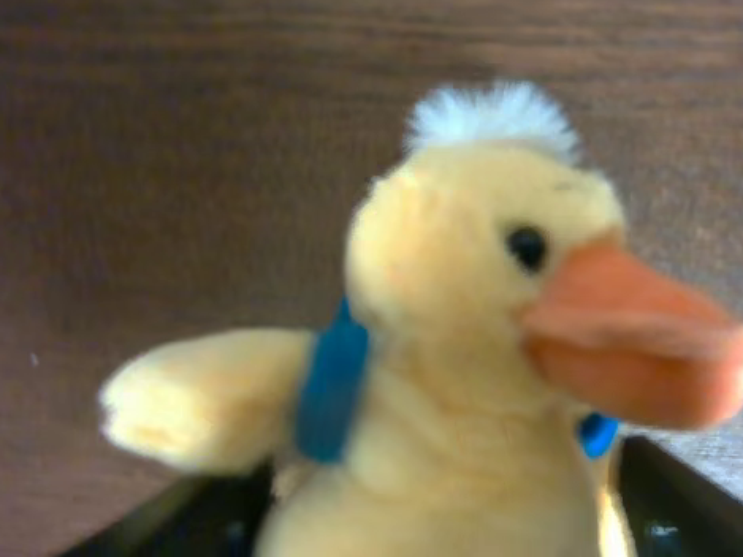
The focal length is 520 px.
fingertips to the yellow duck plush at (528, 333) ... 34 mm
